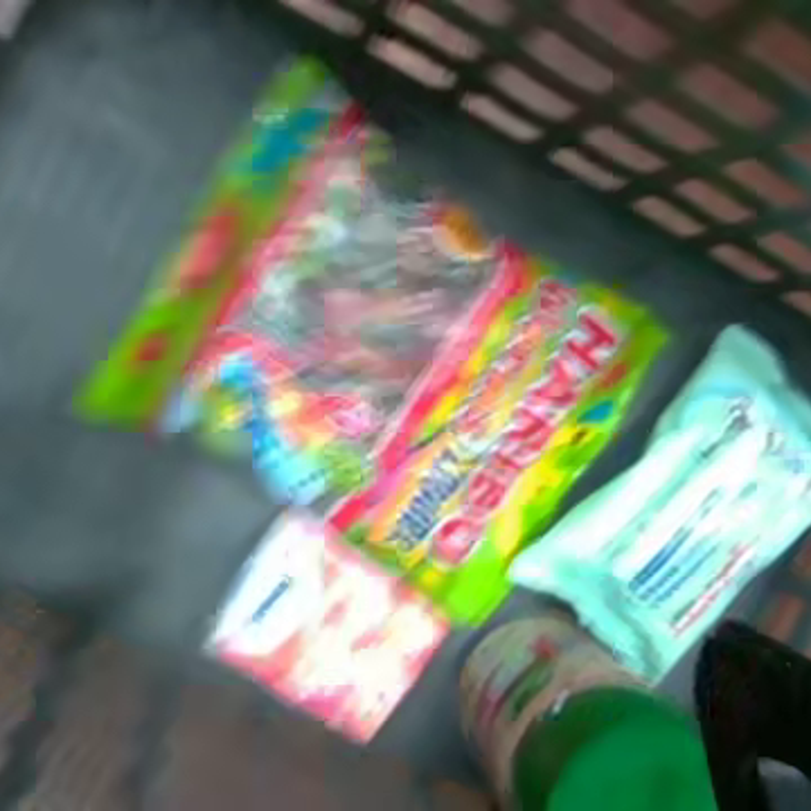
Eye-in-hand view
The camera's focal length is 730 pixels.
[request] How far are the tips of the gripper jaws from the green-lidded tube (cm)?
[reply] approx. 17.0 centimeters
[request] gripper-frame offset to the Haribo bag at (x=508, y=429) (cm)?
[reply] 6.9 centimeters to the right, 5.7 centimeters down and 17.5 centimeters forward
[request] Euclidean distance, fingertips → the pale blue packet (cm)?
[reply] approx. 22.4 centimeters
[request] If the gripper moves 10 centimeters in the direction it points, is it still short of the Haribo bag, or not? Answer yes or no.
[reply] yes
